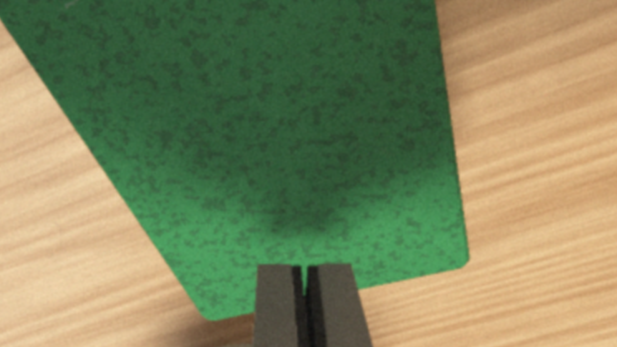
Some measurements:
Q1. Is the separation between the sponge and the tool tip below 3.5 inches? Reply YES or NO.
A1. YES

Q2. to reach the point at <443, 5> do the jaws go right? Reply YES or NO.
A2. YES

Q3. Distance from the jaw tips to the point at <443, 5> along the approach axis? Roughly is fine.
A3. 2 inches

